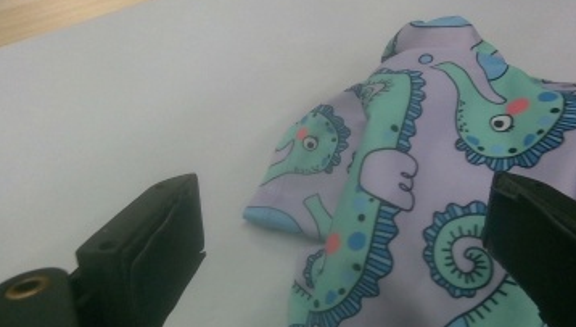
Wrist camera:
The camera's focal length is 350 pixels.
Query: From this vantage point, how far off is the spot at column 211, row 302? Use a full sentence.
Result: The range from the camera to the spot at column 211, row 302 is 16.9 cm.
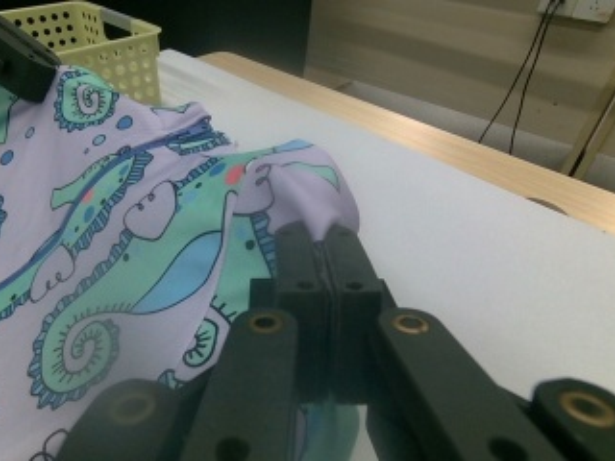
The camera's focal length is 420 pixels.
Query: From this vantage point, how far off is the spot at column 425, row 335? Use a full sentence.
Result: The range from the camera to the spot at column 425, row 335 is 7.1 cm.
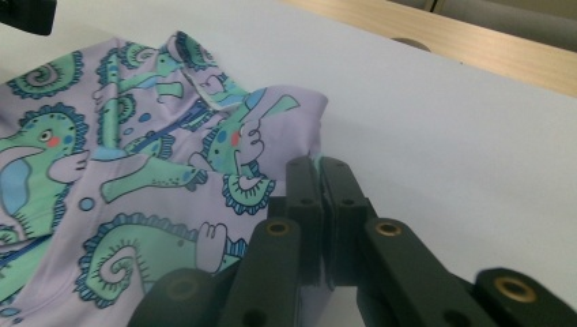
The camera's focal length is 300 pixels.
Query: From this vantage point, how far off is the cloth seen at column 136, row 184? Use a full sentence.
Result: The range from the camera to the cloth seen at column 136, row 184 is 14.7 cm.
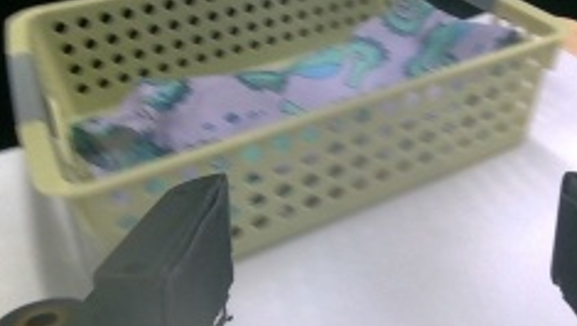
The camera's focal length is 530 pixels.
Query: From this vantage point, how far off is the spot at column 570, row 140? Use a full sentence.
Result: The range from the camera to the spot at column 570, row 140 is 34.6 cm.
